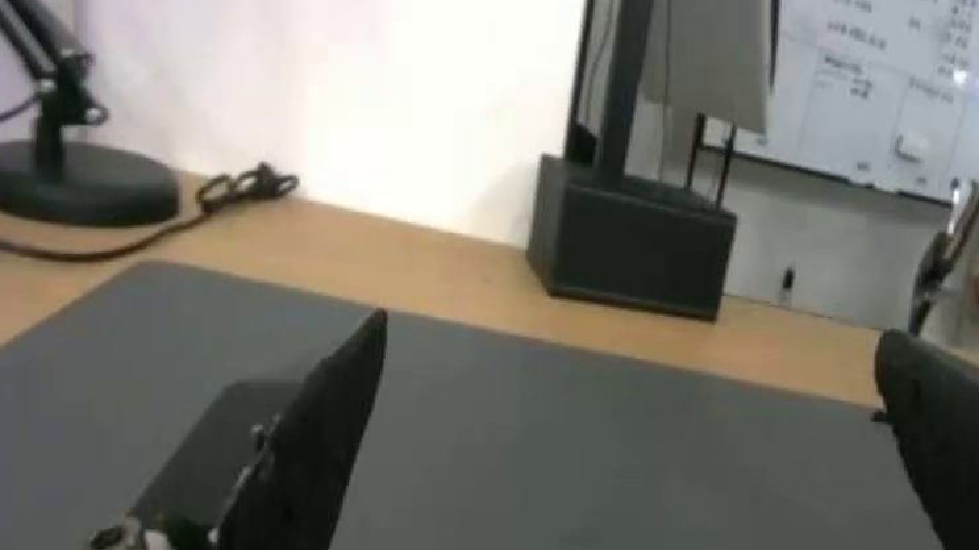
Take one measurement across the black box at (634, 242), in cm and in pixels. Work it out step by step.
Physical size ≈ 22.2 cm
Opposite edges: (533, 222), (727, 261)
Size in pixels = √((727 − 533)² + (261 − 222)²) = 198 px
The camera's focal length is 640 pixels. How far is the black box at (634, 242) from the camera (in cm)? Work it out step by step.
Depth = focal length × physical size ÷ size in pixels = 640 × 22.2 ÷ 198 = 71.8 cm
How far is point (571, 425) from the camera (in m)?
0.425
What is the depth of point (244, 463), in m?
0.084
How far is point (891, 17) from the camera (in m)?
2.760
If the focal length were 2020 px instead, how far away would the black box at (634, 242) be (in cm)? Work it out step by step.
Depth = focal length × physical size ÷ size in pixels = 2020 × 22.2 ÷ 198 = 226.5 cm
